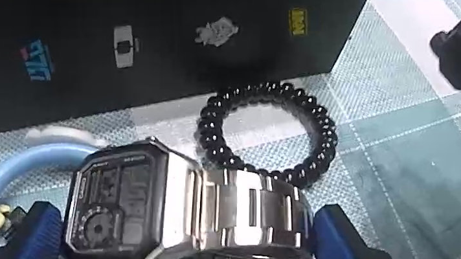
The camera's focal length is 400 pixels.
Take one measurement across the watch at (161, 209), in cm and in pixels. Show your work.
Actual size ≈ 6.7 cm
Edge pixels: (65, 221), (300, 194)
Size in the image = √((300 - 65)² + (221 - 194)²) = 237 px
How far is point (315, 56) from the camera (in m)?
0.161
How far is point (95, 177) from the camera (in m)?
0.109
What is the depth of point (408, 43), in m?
0.195
